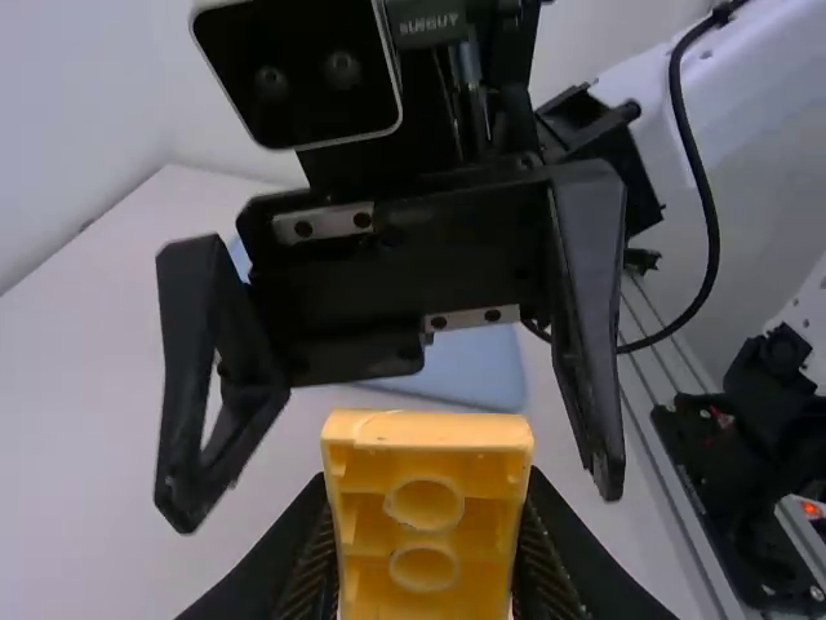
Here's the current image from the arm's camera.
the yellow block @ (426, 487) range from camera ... 77 mm
